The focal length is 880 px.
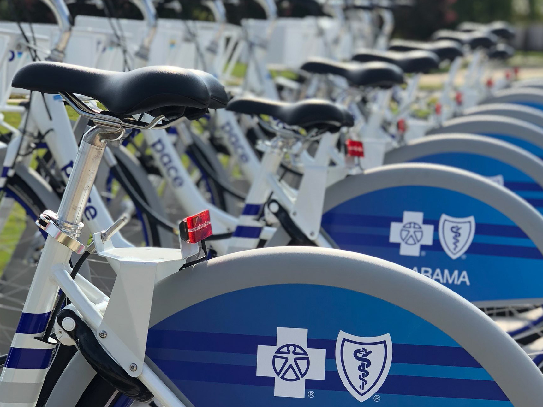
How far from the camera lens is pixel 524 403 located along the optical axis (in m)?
1.61

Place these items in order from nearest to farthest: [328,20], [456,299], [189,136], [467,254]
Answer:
[456,299]
[467,254]
[189,136]
[328,20]

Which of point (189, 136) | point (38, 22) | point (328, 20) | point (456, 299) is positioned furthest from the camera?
point (328, 20)

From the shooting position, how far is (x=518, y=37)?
3561 centimetres

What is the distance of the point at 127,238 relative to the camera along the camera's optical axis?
3.98 metres

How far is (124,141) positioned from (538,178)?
1.63m

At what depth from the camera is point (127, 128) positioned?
170cm

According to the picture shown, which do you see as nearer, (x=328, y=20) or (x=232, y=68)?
(x=232, y=68)

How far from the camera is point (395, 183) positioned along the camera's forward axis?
2840 mm

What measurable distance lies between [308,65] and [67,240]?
88.1 inches

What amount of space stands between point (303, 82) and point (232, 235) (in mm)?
3255

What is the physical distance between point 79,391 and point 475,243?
149cm

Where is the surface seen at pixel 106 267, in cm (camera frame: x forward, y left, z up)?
(207, 39, -15)

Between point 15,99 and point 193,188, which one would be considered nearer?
point 15,99

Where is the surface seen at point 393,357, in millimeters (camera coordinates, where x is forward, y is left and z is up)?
(1659, -231, -293)

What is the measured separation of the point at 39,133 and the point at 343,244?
1.04 meters

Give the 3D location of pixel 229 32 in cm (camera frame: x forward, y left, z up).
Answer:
(490, 23, 95)

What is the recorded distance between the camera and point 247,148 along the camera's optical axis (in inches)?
165

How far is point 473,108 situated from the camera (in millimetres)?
5138

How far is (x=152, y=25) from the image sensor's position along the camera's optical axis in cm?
361

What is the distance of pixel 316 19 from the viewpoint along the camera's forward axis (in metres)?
6.11

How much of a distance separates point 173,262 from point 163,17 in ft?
12.4

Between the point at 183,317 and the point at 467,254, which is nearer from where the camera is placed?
the point at 183,317
